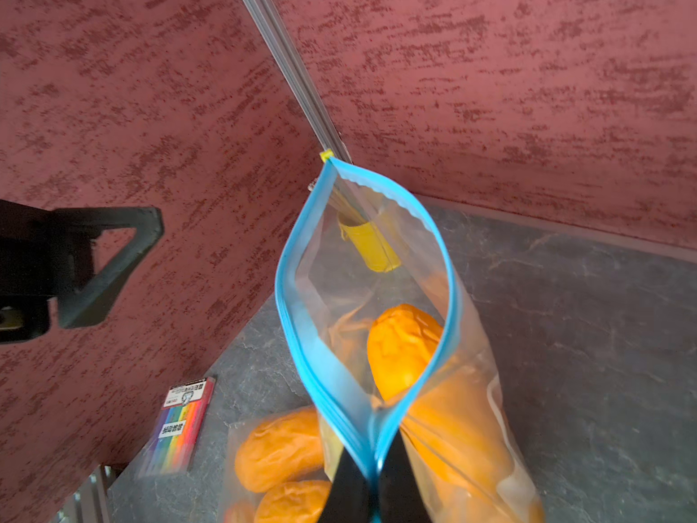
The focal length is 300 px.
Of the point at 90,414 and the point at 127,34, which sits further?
the point at 90,414

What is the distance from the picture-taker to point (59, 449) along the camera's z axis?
21.43 inches

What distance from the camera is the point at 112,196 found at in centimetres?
49.2

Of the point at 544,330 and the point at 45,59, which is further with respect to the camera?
the point at 45,59

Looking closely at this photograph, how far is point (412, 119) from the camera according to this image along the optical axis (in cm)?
51.0

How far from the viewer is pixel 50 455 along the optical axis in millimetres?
539

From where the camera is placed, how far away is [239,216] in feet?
2.07

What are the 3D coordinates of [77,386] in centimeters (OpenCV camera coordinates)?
(-43.4, 18.8, 53.5)

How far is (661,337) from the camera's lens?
30.8cm

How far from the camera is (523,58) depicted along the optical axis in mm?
326

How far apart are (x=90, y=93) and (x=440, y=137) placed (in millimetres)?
513

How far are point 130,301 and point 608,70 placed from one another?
727 millimetres

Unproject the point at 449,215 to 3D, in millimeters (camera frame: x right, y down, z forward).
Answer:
(193, -82, 557)

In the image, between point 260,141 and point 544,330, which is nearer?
point 544,330

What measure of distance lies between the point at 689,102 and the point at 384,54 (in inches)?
14.46

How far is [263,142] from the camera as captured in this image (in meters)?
0.62

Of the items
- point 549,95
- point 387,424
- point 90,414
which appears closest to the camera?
point 387,424

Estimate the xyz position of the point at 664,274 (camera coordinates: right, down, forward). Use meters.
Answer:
(0.391, 0.016, 0.338)

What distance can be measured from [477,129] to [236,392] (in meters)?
0.56

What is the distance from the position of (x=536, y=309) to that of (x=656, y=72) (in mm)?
266

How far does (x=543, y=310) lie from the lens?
1.255 feet

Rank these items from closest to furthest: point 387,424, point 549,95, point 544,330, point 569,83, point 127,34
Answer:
point 387,424, point 569,83, point 549,95, point 544,330, point 127,34
